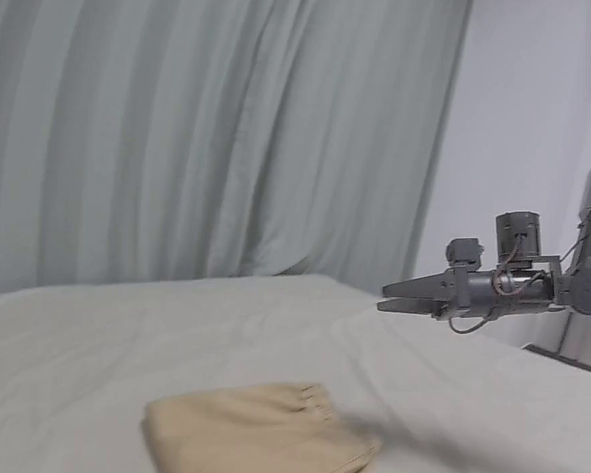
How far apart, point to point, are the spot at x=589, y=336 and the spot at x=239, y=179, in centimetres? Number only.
249.6
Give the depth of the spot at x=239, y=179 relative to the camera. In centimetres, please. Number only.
140.9
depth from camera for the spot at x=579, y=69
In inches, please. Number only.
68.2
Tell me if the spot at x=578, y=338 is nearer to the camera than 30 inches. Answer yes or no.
no
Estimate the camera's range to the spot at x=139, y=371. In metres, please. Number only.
0.578
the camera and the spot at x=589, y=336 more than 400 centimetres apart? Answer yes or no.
no
